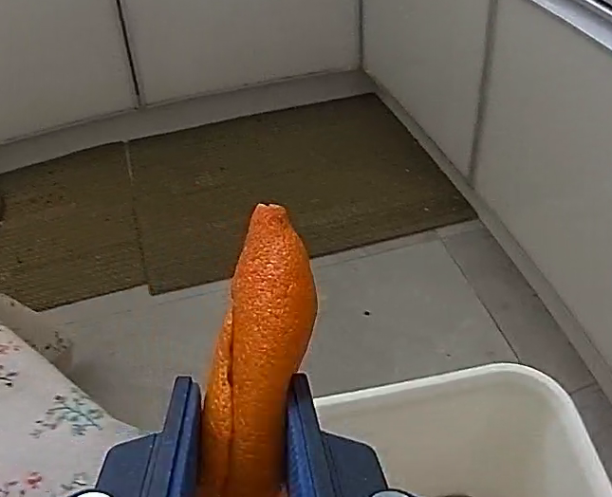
From the viewpoint of this photo, the spot at pixel (558, 422) is 32.5 centimeters away.
The z-distance from the camera to the spot at pixel (255, 425) is 10.6 centimeters.
Between the spot at pixel (33, 180) and the spot at pixel (321, 354), the one that comes first in depth is the spot at pixel (321, 354).
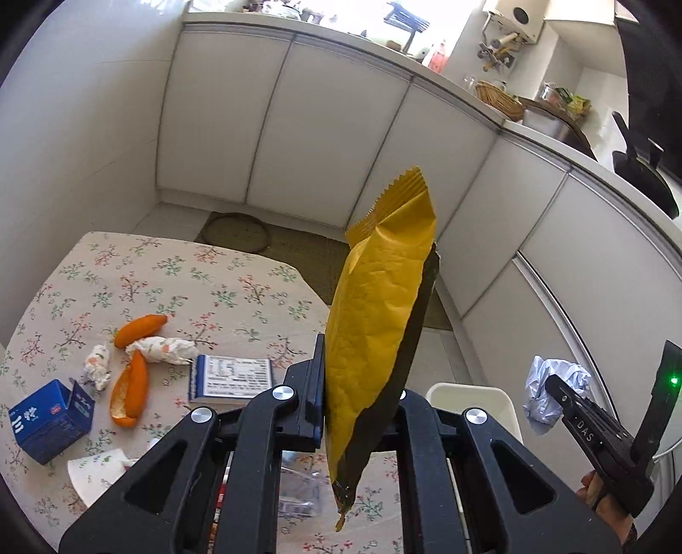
From the viewpoint of this photo, the spot at pixel (320, 375) is 8.8 centimeters away.
The z-distance from the camera to the spot at pixel (434, 395) is 38.6 centimeters.
Between the spot at pixel (241, 94) and the spot at pixel (322, 220), the one that comes first in depth is the spot at pixel (241, 94).
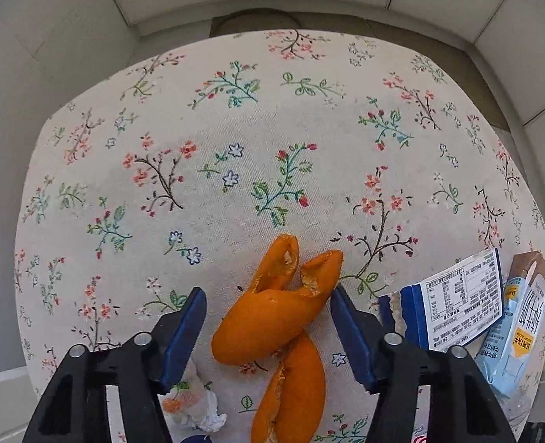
From the viewpoint of this photo, the spot at pixel (296, 300) is 10.2 centimeters away.
The z-distance from the camera to the spot at pixel (177, 339) is 7.5 centimeters.
Between the spot at pixel (396, 139) and the spot at pixel (425, 327), the one that comes first in depth is the spot at pixel (425, 327).
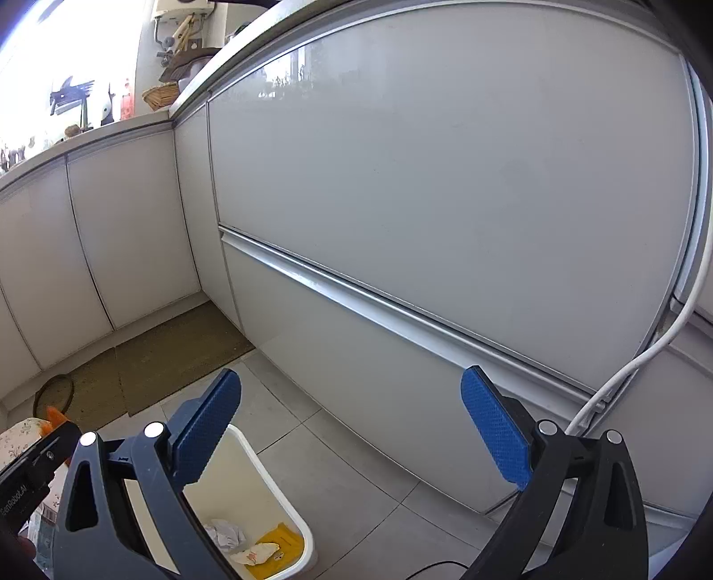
From the viewpoint of this photo, the spot at pixel (358, 228) is 28.1 centimeters away.
The z-distance from the camera to the spot at pixel (390, 152) is 21.8 centimeters.
Between the spot at pixel (530, 238) and the spot at pixel (197, 322), the one that comes first in depth is the spot at pixel (530, 238).
